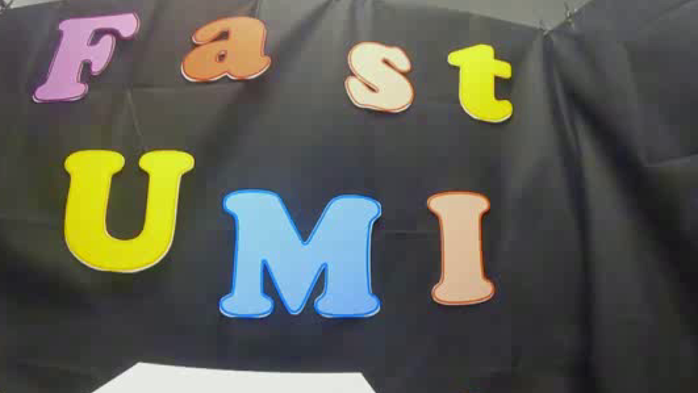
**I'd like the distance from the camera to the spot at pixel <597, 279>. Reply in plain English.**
Roughly 80.3 cm from the viewpoint.

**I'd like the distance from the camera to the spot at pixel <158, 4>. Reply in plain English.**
Roughly 103.9 cm from the viewpoint.

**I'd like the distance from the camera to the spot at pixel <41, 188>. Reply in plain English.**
Roughly 82.0 cm from the viewpoint.

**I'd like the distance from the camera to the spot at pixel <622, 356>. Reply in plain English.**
Roughly 67.2 cm from the viewpoint.

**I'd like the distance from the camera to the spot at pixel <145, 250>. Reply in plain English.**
Roughly 84.1 cm from the viewpoint.

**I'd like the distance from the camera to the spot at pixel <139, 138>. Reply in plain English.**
Roughly 91.4 cm from the viewpoint.

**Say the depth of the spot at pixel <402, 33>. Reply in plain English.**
113.5 cm or so.

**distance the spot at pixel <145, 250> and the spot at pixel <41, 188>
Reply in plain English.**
Estimated: 32.6 cm.

